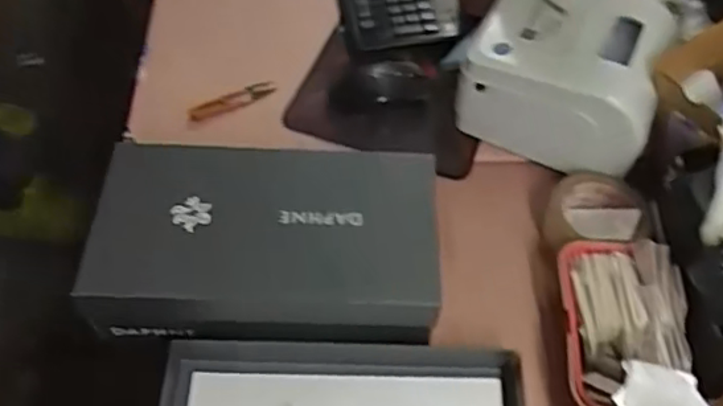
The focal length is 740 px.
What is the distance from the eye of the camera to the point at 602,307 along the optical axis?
2.160 feet

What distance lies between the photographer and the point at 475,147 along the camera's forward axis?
0.807m

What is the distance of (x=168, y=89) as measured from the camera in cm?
125.7

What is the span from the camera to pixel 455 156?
2.628ft

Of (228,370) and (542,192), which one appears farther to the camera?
(542,192)

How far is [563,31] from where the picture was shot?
0.720 m

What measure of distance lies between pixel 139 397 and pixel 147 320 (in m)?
0.957

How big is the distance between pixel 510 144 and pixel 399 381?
284mm

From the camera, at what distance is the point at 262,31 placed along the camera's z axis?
1.167 m

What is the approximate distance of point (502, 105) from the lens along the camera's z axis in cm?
75.0

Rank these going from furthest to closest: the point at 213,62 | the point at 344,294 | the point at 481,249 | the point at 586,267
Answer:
1. the point at 213,62
2. the point at 481,249
3. the point at 586,267
4. the point at 344,294

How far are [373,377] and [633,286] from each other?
24.8 centimetres

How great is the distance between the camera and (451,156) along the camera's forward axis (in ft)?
2.629

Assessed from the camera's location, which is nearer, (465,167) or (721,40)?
(721,40)

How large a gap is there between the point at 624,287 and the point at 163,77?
888mm

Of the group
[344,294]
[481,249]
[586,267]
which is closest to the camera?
[344,294]

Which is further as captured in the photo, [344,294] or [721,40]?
[721,40]

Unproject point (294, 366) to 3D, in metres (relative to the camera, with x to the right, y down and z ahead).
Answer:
(-0.059, 0.143, 0.655)

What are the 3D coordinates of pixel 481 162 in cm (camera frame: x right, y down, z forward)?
(13.2, -4.5, 80.5)

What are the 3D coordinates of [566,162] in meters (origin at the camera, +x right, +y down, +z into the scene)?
(0.214, -0.043, 0.767)

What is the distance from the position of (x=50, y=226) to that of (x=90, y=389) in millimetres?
337

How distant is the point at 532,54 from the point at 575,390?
322mm

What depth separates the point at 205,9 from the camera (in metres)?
1.245
